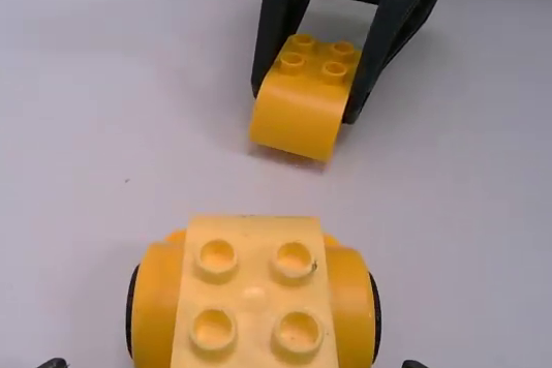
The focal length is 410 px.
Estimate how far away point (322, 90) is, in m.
0.148
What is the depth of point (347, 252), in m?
0.102
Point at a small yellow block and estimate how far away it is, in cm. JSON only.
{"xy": [305, 88], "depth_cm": 14.8}
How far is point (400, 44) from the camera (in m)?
0.171
